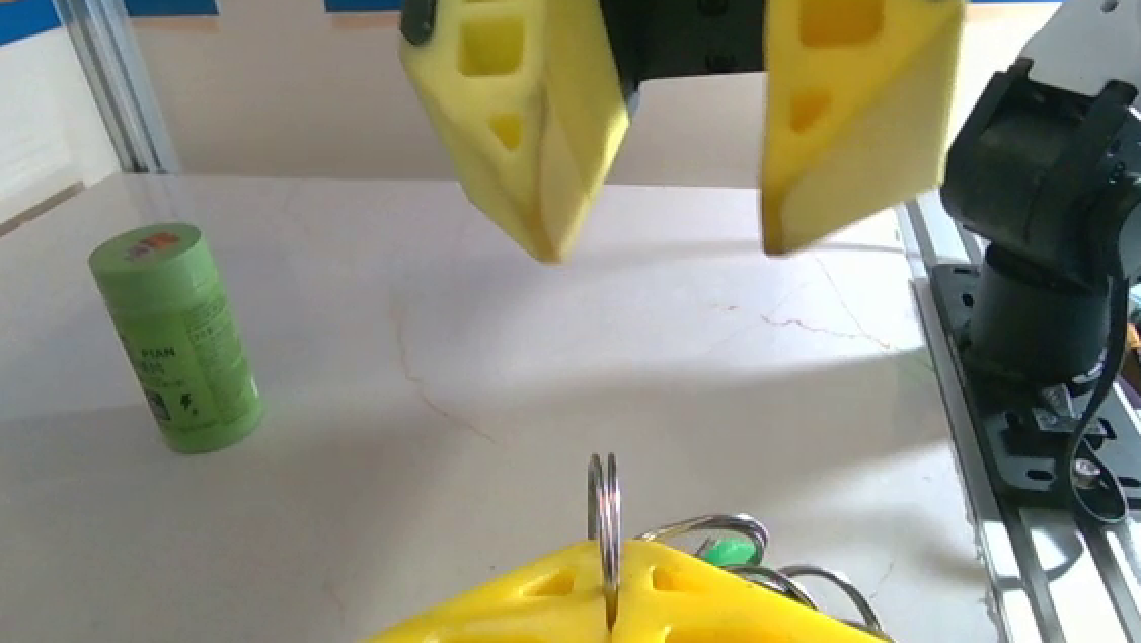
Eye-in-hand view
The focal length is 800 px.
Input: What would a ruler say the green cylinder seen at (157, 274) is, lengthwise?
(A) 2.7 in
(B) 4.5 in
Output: (B) 4.5 in
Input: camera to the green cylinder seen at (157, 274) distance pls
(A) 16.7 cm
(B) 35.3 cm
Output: (B) 35.3 cm
